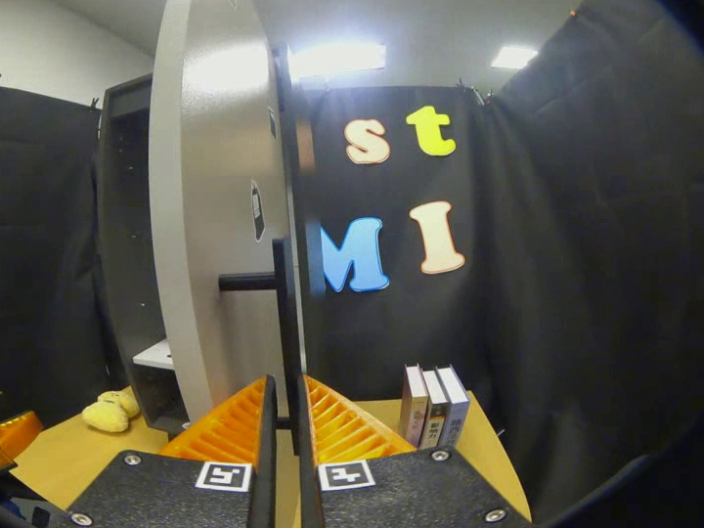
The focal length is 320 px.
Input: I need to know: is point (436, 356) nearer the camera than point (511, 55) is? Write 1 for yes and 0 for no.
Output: 1
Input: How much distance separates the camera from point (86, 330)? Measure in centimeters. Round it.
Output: approx. 88 cm
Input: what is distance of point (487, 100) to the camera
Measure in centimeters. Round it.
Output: approx. 108 cm
